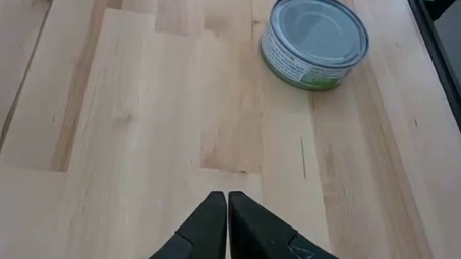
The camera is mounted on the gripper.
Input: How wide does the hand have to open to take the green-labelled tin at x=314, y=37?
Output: In reality, the green-labelled tin at x=314, y=37 is 7.6 centimetres wide.
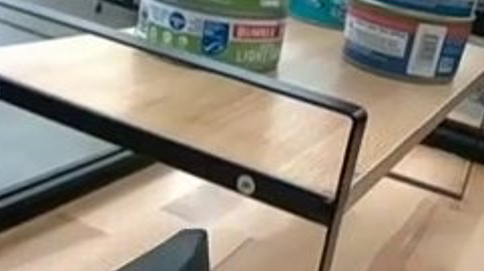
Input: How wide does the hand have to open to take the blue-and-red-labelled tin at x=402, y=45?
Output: In reality, the blue-and-red-labelled tin at x=402, y=45 is 3.9 centimetres wide.
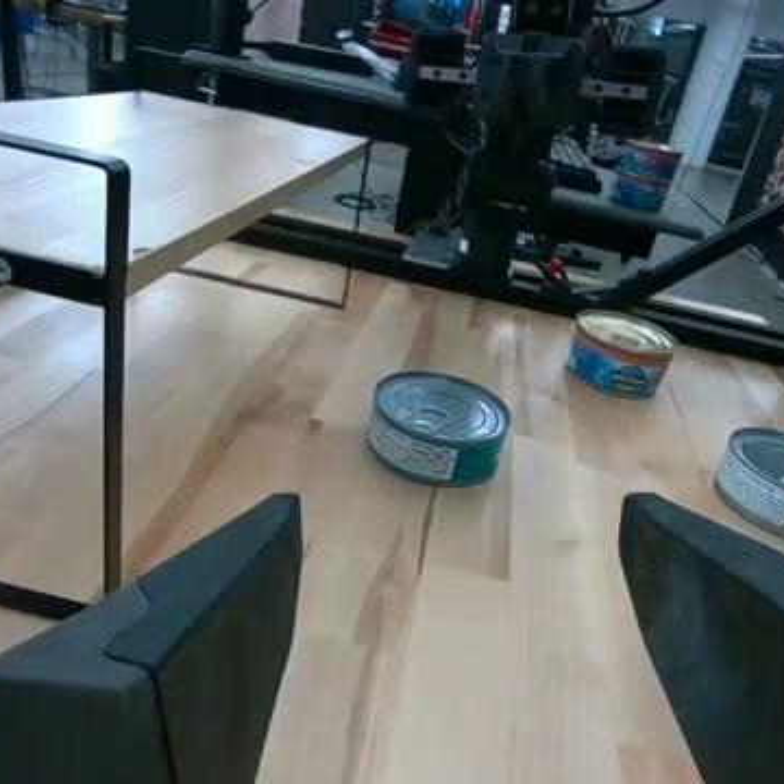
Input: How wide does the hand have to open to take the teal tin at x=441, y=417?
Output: In reality, the teal tin at x=441, y=417 is 8.1 centimetres wide.
